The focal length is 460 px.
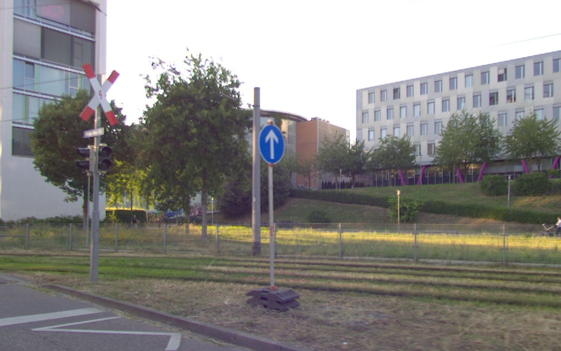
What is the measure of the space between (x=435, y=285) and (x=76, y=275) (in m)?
9.00

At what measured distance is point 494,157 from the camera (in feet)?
225

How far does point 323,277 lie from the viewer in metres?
10.5

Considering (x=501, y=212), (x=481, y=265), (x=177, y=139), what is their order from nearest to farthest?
1. (x=481, y=265)
2. (x=177, y=139)
3. (x=501, y=212)

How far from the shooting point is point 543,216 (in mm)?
44039

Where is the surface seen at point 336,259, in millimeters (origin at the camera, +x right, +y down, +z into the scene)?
(1934, 2831, 15503)

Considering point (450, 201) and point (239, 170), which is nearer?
point (239, 170)

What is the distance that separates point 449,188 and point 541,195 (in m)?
12.5

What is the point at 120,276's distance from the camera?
36.8 ft

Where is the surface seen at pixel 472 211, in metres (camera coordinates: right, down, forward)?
(21.18, 3.89, 49.63)

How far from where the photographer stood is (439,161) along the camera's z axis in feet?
222

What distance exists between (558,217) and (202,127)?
37078mm

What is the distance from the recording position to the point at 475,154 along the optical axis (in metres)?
68.6

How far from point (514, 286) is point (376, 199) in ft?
172

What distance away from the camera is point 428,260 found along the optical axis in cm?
1397

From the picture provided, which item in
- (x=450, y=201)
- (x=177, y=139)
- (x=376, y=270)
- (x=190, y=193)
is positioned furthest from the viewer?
(x=450, y=201)

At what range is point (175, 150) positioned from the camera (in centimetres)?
2358

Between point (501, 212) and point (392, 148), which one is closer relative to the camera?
point (501, 212)

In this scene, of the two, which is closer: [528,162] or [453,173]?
[528,162]

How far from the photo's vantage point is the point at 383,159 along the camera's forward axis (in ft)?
233

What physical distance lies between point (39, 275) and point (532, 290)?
37.8ft

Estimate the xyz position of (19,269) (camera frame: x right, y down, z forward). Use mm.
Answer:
(-7812, 2745, 13662)

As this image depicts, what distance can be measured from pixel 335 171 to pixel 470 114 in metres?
25.3
